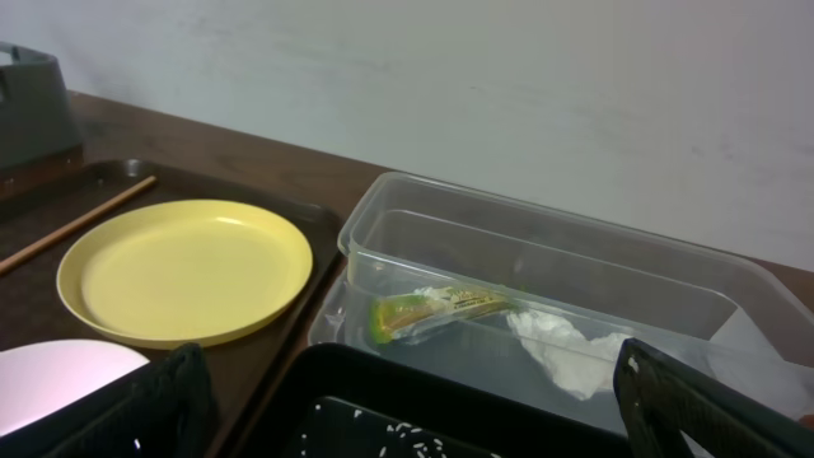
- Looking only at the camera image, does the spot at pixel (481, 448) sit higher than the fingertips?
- No
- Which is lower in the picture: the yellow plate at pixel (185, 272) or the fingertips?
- The fingertips
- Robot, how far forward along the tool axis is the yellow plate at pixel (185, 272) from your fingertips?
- 22.4 cm
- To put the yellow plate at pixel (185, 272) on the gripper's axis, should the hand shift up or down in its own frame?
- Down
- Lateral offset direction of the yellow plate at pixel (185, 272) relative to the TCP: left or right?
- Left
